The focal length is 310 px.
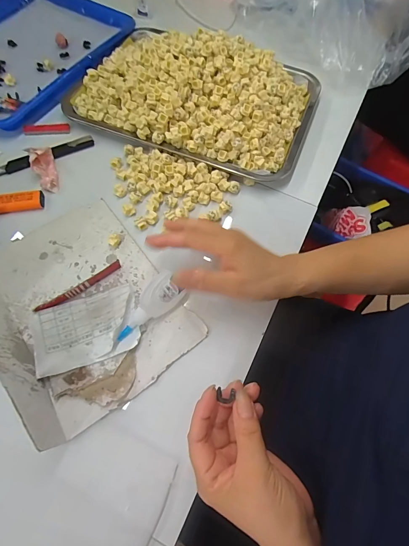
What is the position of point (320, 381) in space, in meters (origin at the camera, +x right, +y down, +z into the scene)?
(0.177, 0.166, 0.478)

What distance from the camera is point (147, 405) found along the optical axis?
302 millimetres

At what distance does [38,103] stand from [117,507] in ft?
1.721

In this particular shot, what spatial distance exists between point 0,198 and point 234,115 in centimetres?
32.3

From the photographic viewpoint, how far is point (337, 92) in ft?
1.777

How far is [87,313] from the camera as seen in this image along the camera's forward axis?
335 mm

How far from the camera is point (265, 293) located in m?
0.304

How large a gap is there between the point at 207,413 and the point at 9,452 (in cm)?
18.9

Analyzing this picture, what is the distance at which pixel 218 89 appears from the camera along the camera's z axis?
432 millimetres

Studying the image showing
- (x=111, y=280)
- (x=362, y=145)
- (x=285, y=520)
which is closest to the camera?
(x=285, y=520)

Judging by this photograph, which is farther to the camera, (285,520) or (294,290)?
(294,290)

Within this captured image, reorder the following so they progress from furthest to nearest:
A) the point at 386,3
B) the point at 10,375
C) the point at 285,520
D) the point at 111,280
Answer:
the point at 386,3
the point at 111,280
the point at 10,375
the point at 285,520

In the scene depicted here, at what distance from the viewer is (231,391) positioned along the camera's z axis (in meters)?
0.258

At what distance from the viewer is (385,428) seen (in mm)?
205

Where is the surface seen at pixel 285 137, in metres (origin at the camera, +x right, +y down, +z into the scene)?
(0.117, -0.196, 0.451)

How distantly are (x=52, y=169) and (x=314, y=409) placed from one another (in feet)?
1.656

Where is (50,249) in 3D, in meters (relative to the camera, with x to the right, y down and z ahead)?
(-0.184, -0.028, 0.373)

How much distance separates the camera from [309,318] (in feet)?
1.670

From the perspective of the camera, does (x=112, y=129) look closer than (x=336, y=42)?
Yes

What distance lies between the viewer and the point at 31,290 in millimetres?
348

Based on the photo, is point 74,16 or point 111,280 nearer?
point 111,280

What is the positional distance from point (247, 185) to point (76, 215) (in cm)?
23.0

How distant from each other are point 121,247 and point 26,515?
0.268 meters
